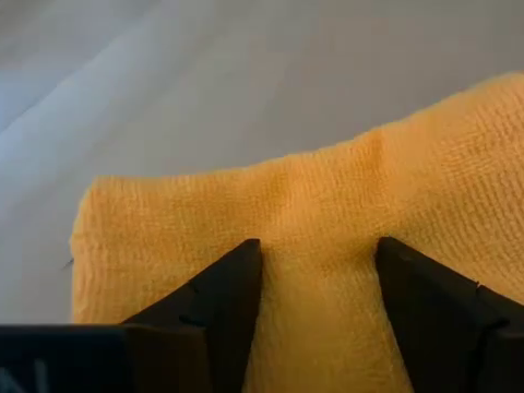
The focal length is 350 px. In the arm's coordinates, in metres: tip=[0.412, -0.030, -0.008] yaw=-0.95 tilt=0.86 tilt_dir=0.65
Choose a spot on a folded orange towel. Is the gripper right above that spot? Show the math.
Folded orange towel: pixel (372, 228)
Where the gripper would land: (319, 261)
Gap right in the picture ≈ 0.016 m
Gap up in the picture ≈ 0.007 m
Picture right, in the arm's axes = (cos(yaw), sin(yaw)) = (cos(-0.95), sin(-0.95)) = (0.582, -0.813)
Picture up, in the arm's axes = (-sin(yaw), cos(yaw)) = (0.813, 0.582)
Move = gap right × picture right + gap up × picture up = 0.016 × (0.582, -0.813) + 0.007 × (0.813, 0.582) = (0.015, -0.009) m
Goal = tip + move = (0.412, -0.030) + (0.015, -0.009) = (0.427, -0.039) m
Distance to move = √(0.015² + (-0.009)²) = 0.017 m
Lined up (within 0.02 m)? 0.017 < 0.02, so yes
